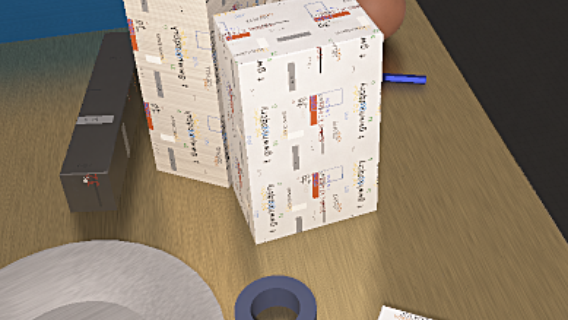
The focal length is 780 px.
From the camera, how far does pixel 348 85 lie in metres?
0.504

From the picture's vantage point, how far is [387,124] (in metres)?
0.667

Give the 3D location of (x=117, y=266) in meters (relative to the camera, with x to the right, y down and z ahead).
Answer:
(-0.115, 0.073, 0.548)

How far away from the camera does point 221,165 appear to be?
0.604 metres

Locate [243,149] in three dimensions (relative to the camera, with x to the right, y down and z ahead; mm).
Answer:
(-28, -7, 525)

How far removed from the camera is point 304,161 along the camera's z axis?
21.06 inches

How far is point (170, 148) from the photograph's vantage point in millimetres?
613

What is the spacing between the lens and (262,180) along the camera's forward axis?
53.3 cm

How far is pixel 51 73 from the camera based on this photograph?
2.449 ft

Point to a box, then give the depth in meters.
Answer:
(104, 129), 0.617 meters

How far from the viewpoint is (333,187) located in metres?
0.561
